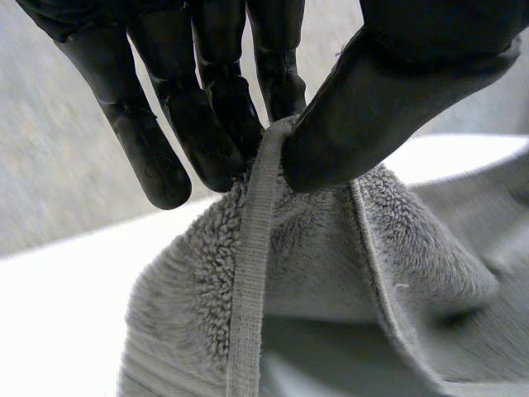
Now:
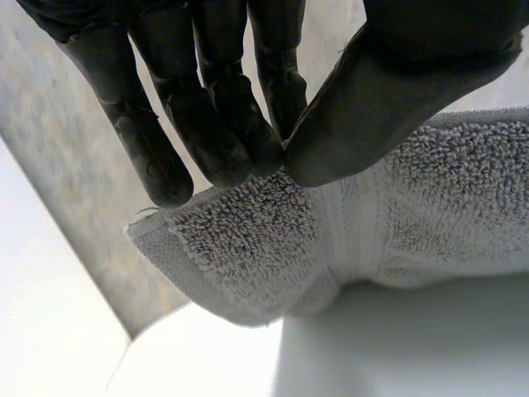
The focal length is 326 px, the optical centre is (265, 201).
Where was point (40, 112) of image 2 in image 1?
out of view
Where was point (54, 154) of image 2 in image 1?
out of view
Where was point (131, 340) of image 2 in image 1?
out of view
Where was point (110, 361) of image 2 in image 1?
out of view
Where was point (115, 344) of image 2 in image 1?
out of view
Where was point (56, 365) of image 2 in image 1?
out of view
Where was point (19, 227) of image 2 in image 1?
out of view
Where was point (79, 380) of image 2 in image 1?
out of view
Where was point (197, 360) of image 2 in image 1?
out of view
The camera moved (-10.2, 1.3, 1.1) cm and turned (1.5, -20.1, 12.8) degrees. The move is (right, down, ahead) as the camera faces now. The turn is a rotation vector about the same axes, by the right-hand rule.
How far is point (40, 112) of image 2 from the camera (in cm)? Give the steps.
Same point in image 1: out of view, so can't triangulate
Estimated depth ≈ 56.0 cm
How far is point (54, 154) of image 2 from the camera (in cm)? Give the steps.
Same point in image 1: out of view, so can't triangulate
Estimated depth ≈ 57.2 cm
